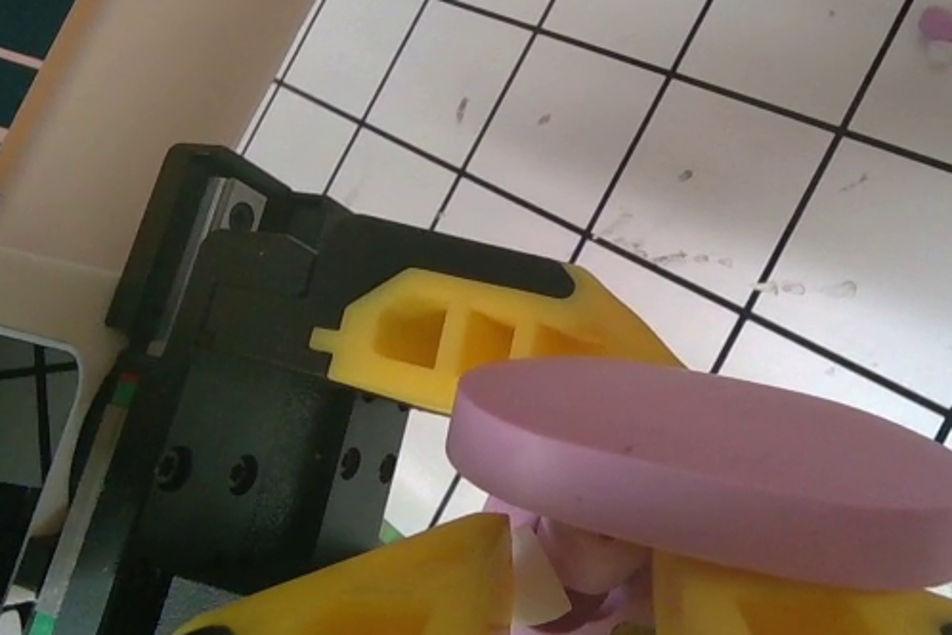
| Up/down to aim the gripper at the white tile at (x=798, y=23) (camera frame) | up |
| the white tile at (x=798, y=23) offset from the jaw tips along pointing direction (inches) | 13 |
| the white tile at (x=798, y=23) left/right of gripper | right |
